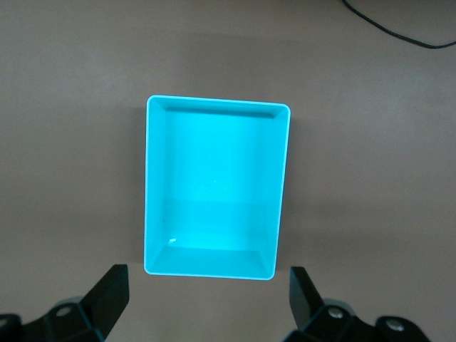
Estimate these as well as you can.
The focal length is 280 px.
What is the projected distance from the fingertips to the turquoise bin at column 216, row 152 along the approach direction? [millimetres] 398 mm.
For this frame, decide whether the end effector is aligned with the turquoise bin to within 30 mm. Nope.
